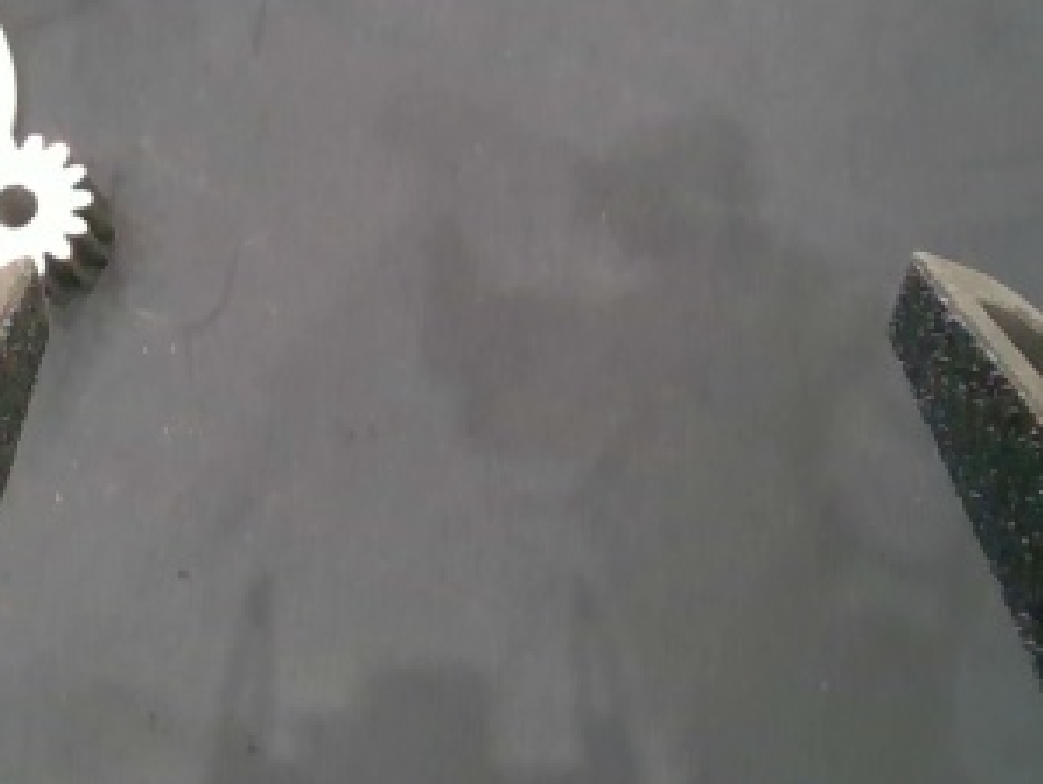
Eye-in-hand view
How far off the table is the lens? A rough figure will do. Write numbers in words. thirty-eight centimetres
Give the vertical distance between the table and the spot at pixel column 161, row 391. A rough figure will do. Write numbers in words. zero centimetres
